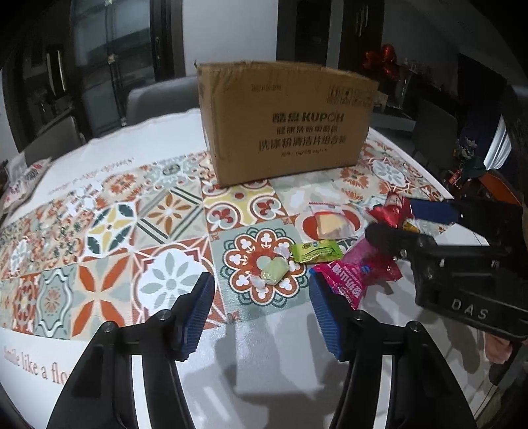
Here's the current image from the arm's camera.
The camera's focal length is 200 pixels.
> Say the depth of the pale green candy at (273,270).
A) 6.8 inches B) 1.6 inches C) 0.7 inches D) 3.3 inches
A
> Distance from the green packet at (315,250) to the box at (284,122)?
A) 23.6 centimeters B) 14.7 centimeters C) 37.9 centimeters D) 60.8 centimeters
B
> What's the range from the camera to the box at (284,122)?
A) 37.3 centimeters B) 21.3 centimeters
B
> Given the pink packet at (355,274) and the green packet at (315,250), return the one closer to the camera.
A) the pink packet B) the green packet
A
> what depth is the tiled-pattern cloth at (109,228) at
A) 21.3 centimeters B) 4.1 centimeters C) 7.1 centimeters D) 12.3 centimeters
A
